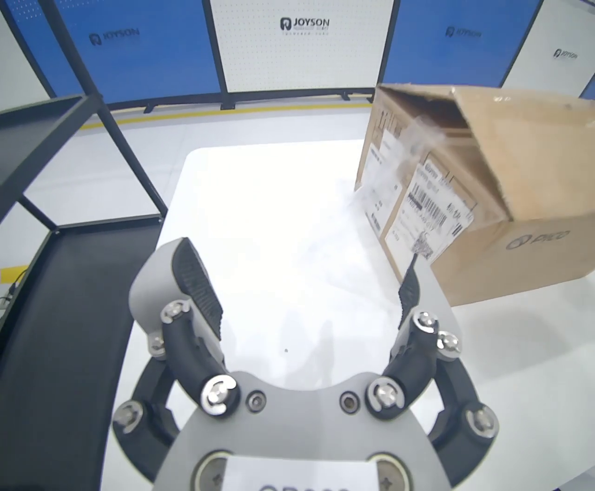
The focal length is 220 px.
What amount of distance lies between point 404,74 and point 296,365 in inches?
117.10

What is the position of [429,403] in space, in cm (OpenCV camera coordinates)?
(12.5, 15.6, 21.0)

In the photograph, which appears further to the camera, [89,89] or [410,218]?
[89,89]

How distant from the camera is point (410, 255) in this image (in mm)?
253

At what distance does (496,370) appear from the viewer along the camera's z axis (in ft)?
0.743

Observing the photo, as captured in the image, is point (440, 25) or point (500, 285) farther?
point (440, 25)

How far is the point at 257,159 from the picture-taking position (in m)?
0.461

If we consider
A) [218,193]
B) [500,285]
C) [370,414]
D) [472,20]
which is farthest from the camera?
[472,20]

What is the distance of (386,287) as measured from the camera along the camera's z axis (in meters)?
0.288

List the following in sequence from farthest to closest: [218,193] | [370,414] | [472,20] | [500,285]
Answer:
[472,20] → [218,193] → [500,285] → [370,414]

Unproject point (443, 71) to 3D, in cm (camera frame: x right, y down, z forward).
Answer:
(151.6, -188.1, 224.8)

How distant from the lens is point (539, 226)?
148 mm

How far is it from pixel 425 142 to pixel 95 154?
2378mm

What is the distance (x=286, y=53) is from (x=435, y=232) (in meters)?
2.525

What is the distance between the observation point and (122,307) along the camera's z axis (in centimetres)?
51.4

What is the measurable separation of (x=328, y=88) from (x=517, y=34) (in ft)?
6.964

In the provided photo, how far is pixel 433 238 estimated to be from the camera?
0.211 meters

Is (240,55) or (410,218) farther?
(240,55)

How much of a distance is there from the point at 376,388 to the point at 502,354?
287 mm

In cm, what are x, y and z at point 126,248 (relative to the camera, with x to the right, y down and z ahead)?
(-50.8, 0.6, 62.1)

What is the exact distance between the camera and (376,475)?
4.2 cm

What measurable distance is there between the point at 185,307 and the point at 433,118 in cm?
26.8

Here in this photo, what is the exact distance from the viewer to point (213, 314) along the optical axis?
4.15 inches
